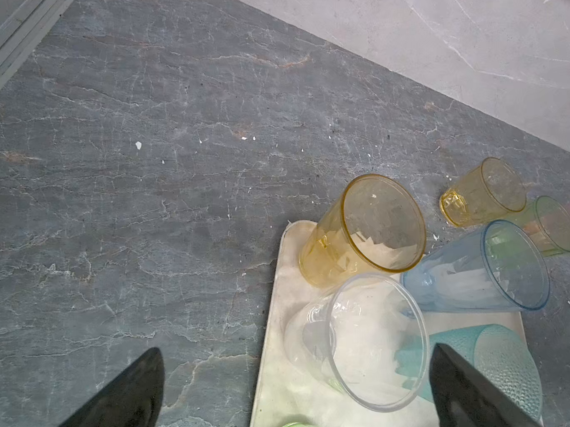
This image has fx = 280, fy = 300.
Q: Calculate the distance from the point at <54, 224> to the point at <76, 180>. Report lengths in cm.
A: approx. 4.9 cm
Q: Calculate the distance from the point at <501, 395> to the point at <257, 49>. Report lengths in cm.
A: approx. 50.9 cm
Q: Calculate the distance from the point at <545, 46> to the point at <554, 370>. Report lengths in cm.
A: approx. 53.3 cm
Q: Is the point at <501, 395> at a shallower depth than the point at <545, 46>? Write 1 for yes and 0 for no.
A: 1
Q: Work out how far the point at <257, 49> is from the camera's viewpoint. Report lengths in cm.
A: approx. 46.8 cm
